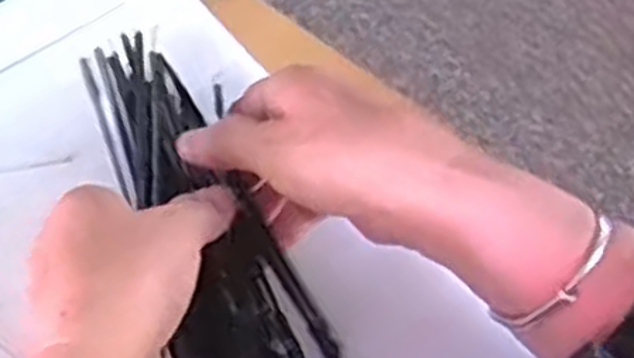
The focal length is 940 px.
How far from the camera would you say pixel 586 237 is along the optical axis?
13.71 inches

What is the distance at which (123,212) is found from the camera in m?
0.352

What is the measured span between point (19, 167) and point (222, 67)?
0.119 meters

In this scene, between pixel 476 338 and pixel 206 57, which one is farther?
pixel 206 57

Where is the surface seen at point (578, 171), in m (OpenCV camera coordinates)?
(0.397, -0.011, 1.426)

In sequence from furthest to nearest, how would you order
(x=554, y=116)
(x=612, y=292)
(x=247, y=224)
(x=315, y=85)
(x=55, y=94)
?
1. (x=554, y=116)
2. (x=55, y=94)
3. (x=247, y=224)
4. (x=315, y=85)
5. (x=612, y=292)

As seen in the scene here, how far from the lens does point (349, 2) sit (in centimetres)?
169.4

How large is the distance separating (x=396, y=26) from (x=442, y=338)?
1.288 m

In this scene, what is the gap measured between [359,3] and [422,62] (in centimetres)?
19.0

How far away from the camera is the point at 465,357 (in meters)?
0.389

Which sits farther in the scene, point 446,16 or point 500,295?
point 446,16

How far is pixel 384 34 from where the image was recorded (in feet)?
5.320

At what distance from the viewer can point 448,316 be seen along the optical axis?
39.1 centimetres

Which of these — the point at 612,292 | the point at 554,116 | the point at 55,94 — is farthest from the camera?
the point at 554,116

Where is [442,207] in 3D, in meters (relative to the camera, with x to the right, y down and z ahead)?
(0.047, 0.011, 0.352)

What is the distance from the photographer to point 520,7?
165.1 centimetres

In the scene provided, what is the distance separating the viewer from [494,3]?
1.654 m

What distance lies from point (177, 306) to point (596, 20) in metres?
1.461

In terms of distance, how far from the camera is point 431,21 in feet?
5.334

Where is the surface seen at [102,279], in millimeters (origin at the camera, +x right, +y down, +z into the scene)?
(-71, 33, 313)

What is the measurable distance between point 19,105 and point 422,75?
1114 millimetres

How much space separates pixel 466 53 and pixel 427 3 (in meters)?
0.139
